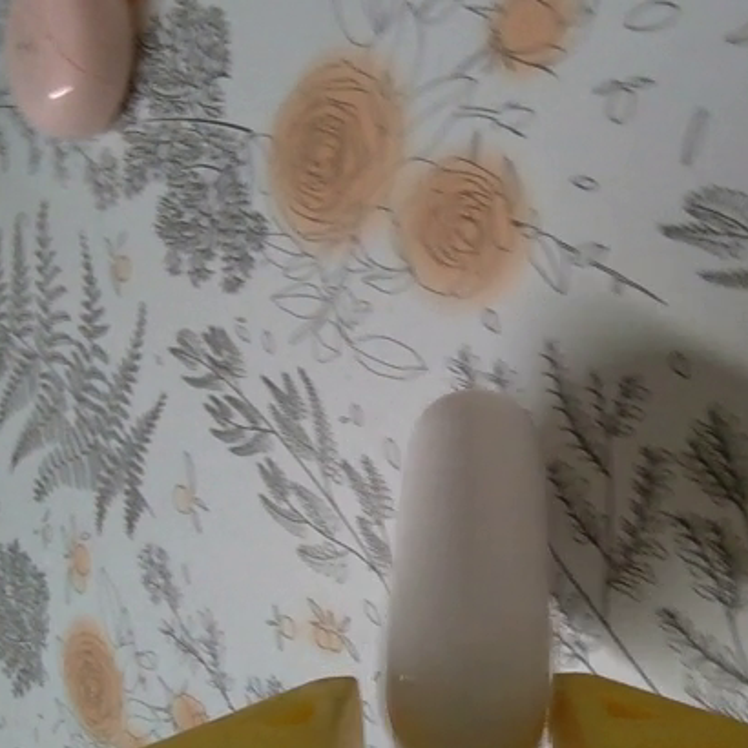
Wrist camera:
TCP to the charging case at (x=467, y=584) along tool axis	0.7 centimetres
